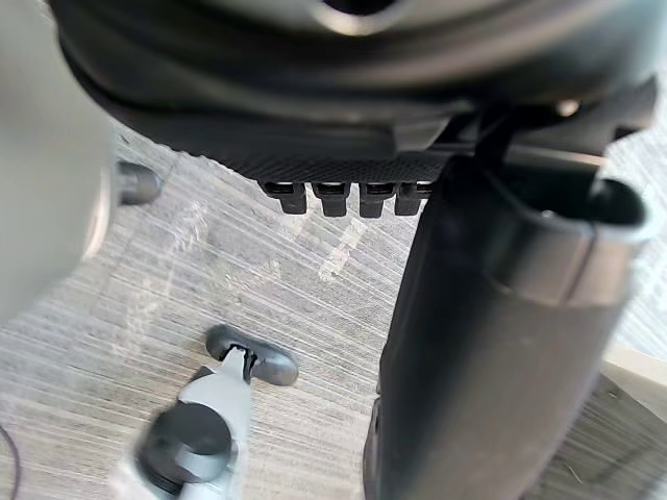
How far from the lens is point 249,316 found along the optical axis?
24.42 inches

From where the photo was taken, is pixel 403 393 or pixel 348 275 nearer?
pixel 403 393

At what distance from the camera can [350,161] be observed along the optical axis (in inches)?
2.57

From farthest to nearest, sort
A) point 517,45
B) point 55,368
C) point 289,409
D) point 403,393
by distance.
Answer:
point 289,409 → point 55,368 → point 403,393 → point 517,45

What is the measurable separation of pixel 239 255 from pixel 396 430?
22.53 inches

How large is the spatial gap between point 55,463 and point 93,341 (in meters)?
0.251

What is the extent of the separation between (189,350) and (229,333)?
8.7 cm

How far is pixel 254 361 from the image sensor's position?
586mm

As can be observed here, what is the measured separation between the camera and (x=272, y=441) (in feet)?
2.279

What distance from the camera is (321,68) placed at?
0.040 metres

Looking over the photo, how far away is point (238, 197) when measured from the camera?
0.569 m

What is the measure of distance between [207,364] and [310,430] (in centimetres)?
29.2

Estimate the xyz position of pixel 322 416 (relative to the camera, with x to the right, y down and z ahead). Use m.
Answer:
(-0.063, 0.355, 0.728)

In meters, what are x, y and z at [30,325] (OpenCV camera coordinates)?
(-0.523, 0.099, 0.498)

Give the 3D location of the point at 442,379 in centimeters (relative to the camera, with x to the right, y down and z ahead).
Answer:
(1.6, 2.0, 5.4)

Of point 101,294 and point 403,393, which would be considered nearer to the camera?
point 403,393

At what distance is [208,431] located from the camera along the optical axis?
30.8cm

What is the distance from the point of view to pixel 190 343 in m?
0.591

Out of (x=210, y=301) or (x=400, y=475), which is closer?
(x=400, y=475)

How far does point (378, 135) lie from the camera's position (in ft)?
0.160

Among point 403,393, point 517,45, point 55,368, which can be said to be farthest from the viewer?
point 55,368

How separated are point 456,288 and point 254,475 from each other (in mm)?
830

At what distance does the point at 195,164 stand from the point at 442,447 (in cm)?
59.2
